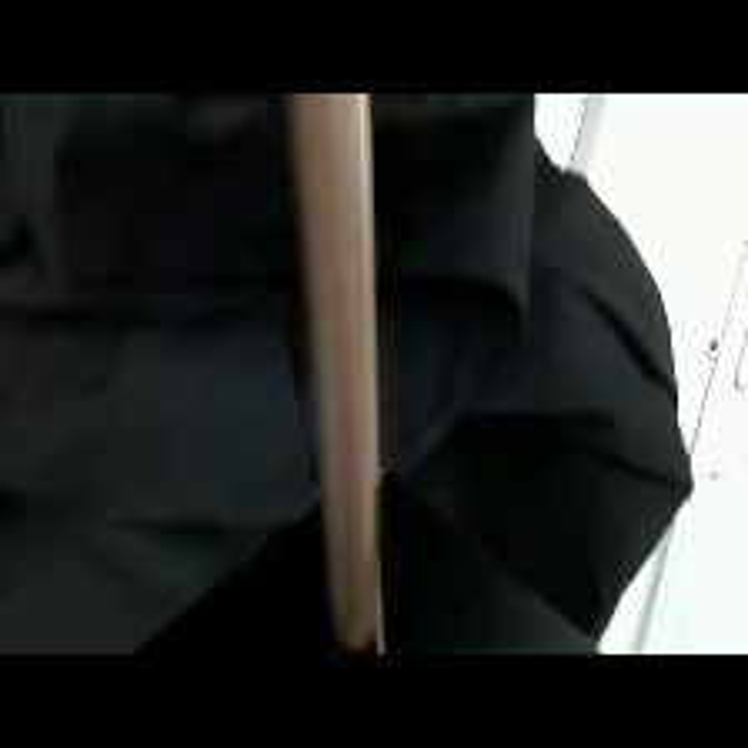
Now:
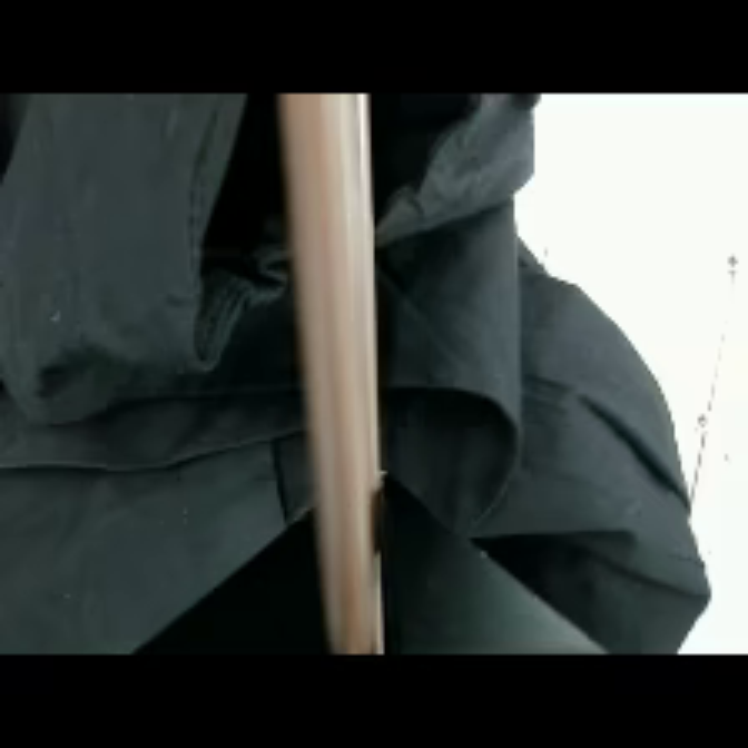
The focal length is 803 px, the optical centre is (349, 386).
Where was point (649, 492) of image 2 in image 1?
[639, 382]
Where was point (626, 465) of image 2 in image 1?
[618, 354]
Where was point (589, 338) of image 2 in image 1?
[593, 233]
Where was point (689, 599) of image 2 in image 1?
[672, 486]
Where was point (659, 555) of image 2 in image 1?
[644, 442]
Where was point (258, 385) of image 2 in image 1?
[280, 264]
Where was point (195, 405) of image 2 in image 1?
[221, 280]
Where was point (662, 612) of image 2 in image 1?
[645, 498]
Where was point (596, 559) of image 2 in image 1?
[586, 445]
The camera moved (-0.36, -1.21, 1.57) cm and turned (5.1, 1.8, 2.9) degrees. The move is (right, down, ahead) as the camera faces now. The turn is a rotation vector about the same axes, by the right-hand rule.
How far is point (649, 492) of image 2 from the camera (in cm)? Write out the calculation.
Same point in image 1: (639, 382)
Lens distortion: small
Corrected for the turn = (639, 382) rotated by (-5.1, -1.8, -2.9) degrees = (613, 439)
Parallax in y = 439 - 492 = -53 px
Pixels from centre = 439 - 386 = 53 px
Depth = (focal length * move down - pixels from centre * move ahead) / parallax = (803 * (-1.21) - 53 * 1.57) / (-53) = (-971.63 - 83.21) / (-53) = -1054.84 / (-53) = 19.9 cm
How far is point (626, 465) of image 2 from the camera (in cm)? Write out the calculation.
Same point in image 1: (618, 354)
Lens distortion: small
Corrected for the turn = (618, 354) rotated by (-5.1, -1.8, -2.9) degrees = (590, 413)
Parallax in y = 413 - 465 = -52 px
Pixels from centre = 413 - 386 = 27 px
Depth = (focal length * move down - pixels from centre * move ahead) / parallax = (803 * (-1.21) - 27 * 1.57) / (-52) = (-971.63 - 42.39) / (-52) = -1014.02 / (-52) = 19.5 cm
